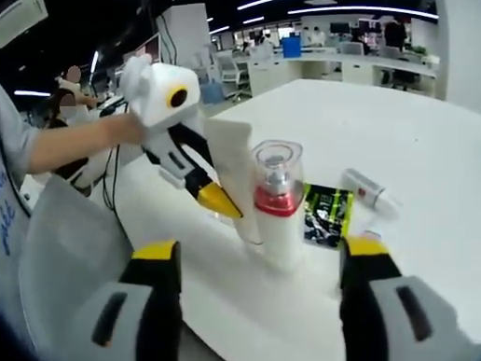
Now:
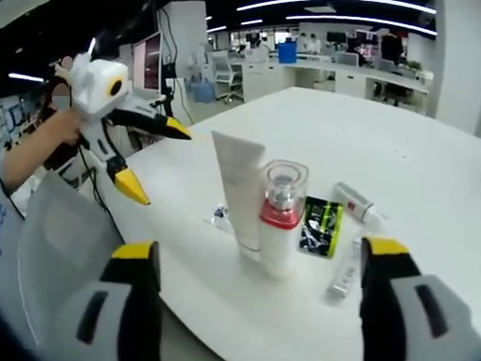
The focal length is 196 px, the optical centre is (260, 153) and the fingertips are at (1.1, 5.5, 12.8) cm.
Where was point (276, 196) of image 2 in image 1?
[268, 178]
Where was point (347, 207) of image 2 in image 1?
[357, 194]
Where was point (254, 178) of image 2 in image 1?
[246, 163]
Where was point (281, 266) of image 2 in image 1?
[283, 258]
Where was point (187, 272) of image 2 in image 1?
[192, 272]
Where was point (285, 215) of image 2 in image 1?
[281, 201]
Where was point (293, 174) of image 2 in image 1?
[285, 154]
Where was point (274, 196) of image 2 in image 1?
[267, 179]
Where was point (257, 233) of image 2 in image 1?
[256, 224]
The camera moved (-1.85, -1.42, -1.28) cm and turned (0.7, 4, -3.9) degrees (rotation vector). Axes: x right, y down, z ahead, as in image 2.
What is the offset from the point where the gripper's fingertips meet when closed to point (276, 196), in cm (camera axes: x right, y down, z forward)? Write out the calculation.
Match in image 1: (268, 178)
Lens distortion: small
With the camera's turn undone = (268, 178) rotated by (-0.7, -4, 3.9) degrees = (253, 180)
Parallax in x = 253 - 276 = -23 px
Pixels from centre = 253 - 260 = -7 px
Depth = (focal length * move right - pixels from centre * move ahead) / parallax = (196 * (-1.85) - (-7) * (-1.28)) / (-23) = (-362.6 - 8.96) / (-23) = -371.56 / (-23) = 16.2 cm
Right of the camera = (x - centre x) * depth / focal length = (276 - 260) * 16.2 / 196 = 1.3 cm
Down from the camera = (y - centre y) * depth / focal length = (196 - 153) * 16.2 / 196 = 3.6 cm
From the fingertips = (right, down, depth) - fingertips = (1.3, 3.6, 16.2) - (1.1, 5.5, 12.8) = (0.2, -1.9, 3.4) cm
If I closed now, would that point be between the fingertips? no
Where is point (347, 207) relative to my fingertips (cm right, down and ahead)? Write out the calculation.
Match in image 1: (357, 194)
Lens distortion: too large to triangulate
Depth ≈ 31.9 cm
Right of the camera ≈ 15.6 cm
Down from the camera ≈ 9.7 cm
From the fingertips = (right, down, depth) - fingertips = (15.6, 9.7, 31.9) - (1.1, 5.5, 12.8) = (14.5, 4.2, 19.1) cm
If I closed now, would that point be between the fingertips? no
